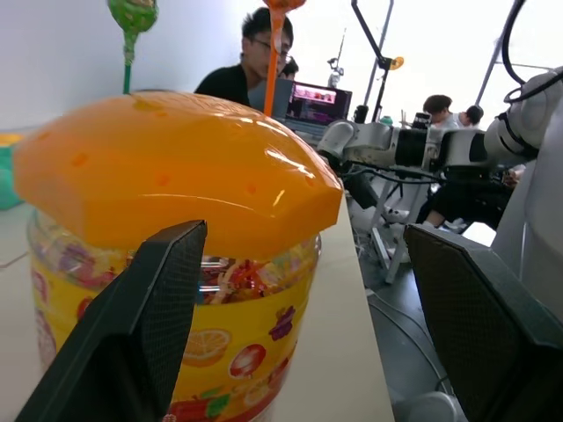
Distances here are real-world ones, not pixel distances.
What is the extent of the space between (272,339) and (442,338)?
0.083m

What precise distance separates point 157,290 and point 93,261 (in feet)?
0.205

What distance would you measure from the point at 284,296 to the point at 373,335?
273mm

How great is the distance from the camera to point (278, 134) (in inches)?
6.32

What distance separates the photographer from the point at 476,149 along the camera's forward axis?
43.5 centimetres

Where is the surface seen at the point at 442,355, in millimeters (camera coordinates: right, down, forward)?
(37, 33, 78)

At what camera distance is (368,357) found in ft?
1.127

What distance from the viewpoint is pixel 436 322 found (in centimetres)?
8.2

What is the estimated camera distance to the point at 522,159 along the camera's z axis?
38.8 cm

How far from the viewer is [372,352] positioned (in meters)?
0.350

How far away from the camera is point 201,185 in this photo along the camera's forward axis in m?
0.113

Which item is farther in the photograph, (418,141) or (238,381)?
(418,141)

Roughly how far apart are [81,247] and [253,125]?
84 millimetres

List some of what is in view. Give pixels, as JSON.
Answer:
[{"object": "laptop", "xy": [315, 101]}]

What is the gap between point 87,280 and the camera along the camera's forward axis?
0.115 metres

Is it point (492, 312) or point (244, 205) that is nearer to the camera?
point (492, 312)

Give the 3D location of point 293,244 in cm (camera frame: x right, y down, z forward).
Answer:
(0.4, 1.2, 13.0)

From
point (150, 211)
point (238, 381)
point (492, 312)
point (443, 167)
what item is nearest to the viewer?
point (492, 312)
